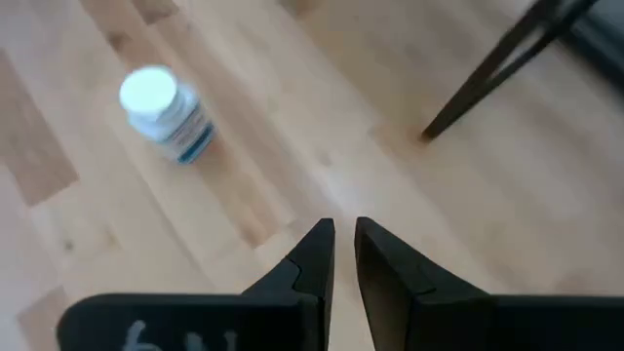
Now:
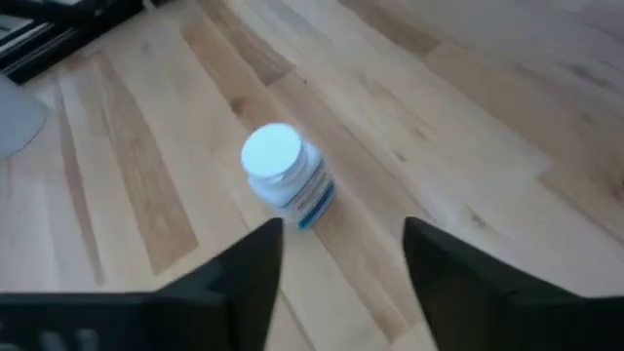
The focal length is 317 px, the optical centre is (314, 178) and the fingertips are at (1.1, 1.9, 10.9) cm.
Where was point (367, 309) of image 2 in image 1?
[235, 228]
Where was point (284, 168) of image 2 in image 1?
[160, 109]
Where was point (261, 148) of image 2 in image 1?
[139, 90]
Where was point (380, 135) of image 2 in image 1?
[255, 84]
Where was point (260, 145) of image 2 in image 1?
[139, 89]
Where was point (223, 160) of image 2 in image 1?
[100, 95]
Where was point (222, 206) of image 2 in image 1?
[102, 140]
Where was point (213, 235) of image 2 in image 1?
[94, 169]
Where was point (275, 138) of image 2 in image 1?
[152, 82]
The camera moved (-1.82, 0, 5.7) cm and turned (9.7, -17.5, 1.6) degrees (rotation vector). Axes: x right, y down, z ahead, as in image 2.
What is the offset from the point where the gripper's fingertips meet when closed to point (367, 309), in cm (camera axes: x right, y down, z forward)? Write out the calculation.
Match in image 1: (235, 228)
Lens distortion: small
Corrected for the turn = (235, 228) rotated by (-9.7, 17.5, -1.6) degrees = (335, 284)
Shift in x = 335 − 367 = -32 px
Pixels from centre = 335 − 314 = 21 px
Depth = (focal length × move right − pixels from centre × move ahead) / shift = (317 × (-1.82) − 21 × 5.7) / (-32) = (-576.94 − 119.7) / (-32) = -696.64 / (-32) = 21.8 cm
Right of the camera = (x − centre x) × depth / focal length = (367 − 314) × 21.8 / 317 = 3.6 cm
Down from the camera = (y − centre y) × depth / focal length = (309 − 178) × 21.8 / 317 = 9.0 cm
From the fingertips = (right, down, depth) − fingertips = (3.6, 9.0, 21.8) − (1.1, 1.9, 10.9) = (2.5, 7.1, 10.9) cm
Between the fingers? no
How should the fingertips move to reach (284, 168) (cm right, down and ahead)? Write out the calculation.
Match in image 1: (160, 109)
Lens distortion: small
Corrected for the turn = (160, 109) rotated by (-9.7, 17.5, -1.6) degrees = (268, 170)
Shift in x = 268 − 284 = -16 px
Pixels from centre = 268 − 314 = -46 px
Depth = (focal length × move right − pixels from centre × move ahead) / shift = (317 × (-1.82) − (-46) × 5.7) / (-16) = (-576.94 − (-262.2)) / (-16) = -314.74 / (-16) = 19.7 cm
Right of the camera = (x − centre x) × depth / focal length = (284 − 314) × 19.7 / 317 = -1.9 cm
Down from the camera = (y − centre y) × depth / focal length = (168 − 178) × 19.7 / 317 = -0.6 cm
From the fingertips = (right, down, depth) − fingertips = (-1.9, -0.6, 19.7) − (1.1, 1.9, 10.9) = (-3.0, -2.5, 8.8) cm
Between the fingers? no
